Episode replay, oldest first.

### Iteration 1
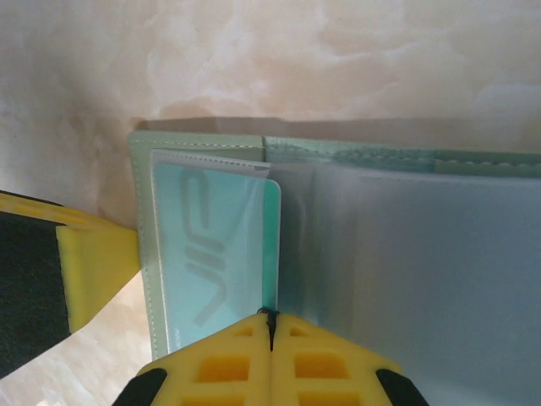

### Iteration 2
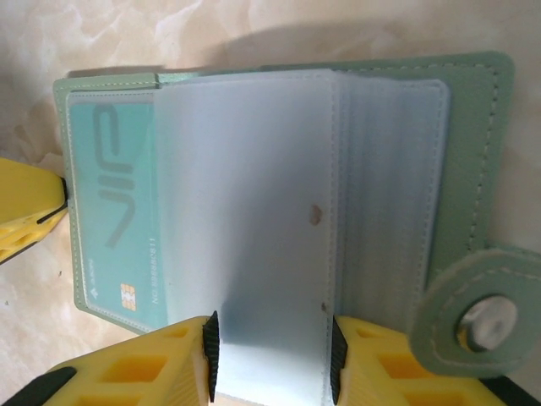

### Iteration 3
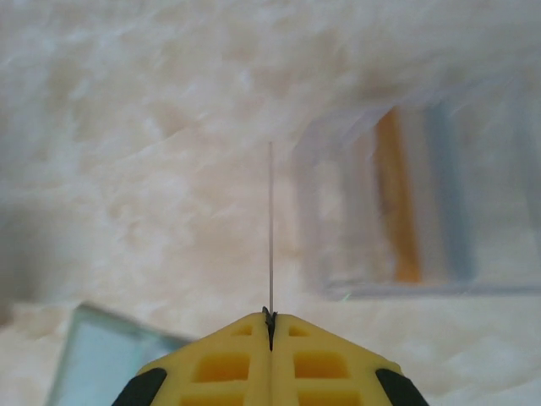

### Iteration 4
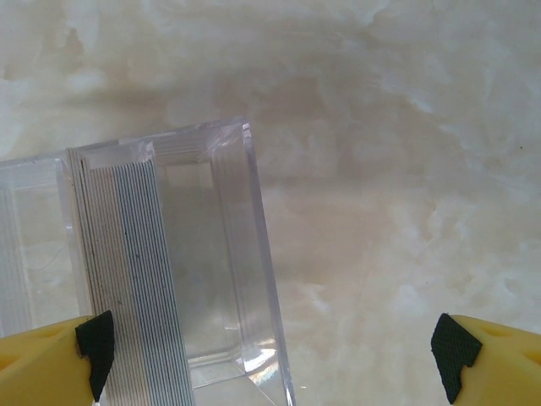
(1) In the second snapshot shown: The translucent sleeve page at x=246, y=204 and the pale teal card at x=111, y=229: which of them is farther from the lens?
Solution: The pale teal card
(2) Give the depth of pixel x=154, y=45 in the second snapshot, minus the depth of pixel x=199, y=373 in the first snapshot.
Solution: 49 millimeters
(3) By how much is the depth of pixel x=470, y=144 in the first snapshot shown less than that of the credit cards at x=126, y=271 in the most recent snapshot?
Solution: 27 millimeters
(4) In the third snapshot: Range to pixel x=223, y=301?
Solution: 239 millimeters
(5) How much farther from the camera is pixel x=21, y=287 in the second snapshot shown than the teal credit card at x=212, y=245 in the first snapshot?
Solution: 87 millimeters
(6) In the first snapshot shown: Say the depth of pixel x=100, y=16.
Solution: 117 millimeters
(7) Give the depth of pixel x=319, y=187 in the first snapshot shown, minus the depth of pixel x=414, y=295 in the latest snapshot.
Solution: -87 millimeters
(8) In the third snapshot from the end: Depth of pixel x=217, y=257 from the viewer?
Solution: 100 millimeters
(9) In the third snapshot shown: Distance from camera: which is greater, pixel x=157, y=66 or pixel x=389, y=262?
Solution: Pixel x=157, y=66
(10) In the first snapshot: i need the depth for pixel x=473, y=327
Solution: 82 millimeters
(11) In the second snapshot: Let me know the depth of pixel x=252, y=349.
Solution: 102 millimeters
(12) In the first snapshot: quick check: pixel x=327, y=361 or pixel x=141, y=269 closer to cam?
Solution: Pixel x=327, y=361
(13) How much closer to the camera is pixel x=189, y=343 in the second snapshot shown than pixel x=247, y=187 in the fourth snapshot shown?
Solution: 99 millimeters
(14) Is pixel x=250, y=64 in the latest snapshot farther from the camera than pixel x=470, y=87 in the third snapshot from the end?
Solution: Yes
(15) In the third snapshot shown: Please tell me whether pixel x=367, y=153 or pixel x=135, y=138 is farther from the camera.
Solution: Pixel x=135, y=138
